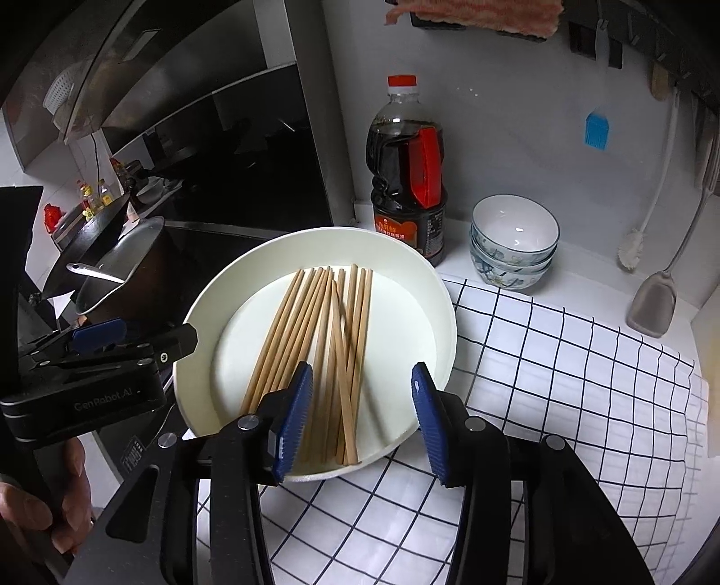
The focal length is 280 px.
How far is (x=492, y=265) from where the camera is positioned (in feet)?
0.981

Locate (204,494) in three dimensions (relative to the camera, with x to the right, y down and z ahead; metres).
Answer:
(-0.168, 0.200, 0.210)

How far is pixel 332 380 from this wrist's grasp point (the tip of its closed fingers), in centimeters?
14.7

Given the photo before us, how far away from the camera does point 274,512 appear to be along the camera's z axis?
0.669ft

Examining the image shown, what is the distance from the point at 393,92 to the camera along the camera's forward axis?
0.231m

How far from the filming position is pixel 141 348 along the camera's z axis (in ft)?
0.322

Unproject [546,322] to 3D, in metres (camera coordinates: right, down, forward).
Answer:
(0.227, 0.019, 0.285)

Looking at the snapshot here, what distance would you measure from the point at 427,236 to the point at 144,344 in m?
0.320

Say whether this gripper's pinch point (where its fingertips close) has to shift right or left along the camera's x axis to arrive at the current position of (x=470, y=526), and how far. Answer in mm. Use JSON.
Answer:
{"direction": "right", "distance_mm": 23}

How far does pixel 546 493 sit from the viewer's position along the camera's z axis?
0.048 m

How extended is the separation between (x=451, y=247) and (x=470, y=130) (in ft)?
0.602

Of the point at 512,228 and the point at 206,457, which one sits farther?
the point at 512,228

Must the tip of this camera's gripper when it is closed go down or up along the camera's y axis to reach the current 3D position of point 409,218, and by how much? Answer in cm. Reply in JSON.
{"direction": "up", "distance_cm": 14.2}

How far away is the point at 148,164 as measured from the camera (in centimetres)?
48.8

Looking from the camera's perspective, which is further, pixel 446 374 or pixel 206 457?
pixel 446 374

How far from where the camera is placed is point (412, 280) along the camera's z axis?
12.26 inches

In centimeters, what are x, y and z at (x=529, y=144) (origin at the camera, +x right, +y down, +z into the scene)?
(21.7, -21.0, 26.3)

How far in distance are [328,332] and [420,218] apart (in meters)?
0.172

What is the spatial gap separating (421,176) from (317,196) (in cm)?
17.1

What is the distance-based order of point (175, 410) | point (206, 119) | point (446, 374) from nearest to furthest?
point (446, 374) → point (175, 410) → point (206, 119)

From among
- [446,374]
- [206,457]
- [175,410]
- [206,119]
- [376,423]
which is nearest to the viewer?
[206,457]

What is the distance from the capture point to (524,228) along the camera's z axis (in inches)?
11.95

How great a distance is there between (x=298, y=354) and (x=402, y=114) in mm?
291

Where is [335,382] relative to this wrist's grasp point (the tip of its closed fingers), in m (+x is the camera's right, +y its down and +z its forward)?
(-0.027, 0.039, 0.139)

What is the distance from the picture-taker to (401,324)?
30.3 cm

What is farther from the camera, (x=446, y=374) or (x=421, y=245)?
(x=421, y=245)

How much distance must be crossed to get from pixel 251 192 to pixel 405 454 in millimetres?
460
